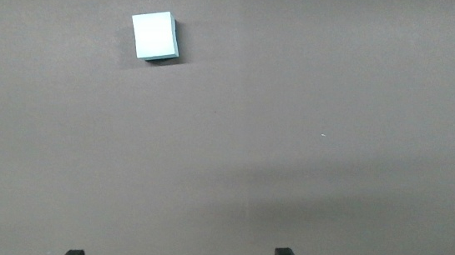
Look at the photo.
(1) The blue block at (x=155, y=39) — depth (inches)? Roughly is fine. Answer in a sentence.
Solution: Seen from the camera, the blue block at (x=155, y=39) lies at a depth of 20 in.
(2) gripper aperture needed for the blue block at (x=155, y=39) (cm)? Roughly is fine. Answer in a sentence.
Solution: In reality, the blue block at (x=155, y=39) is 6 cm wide.
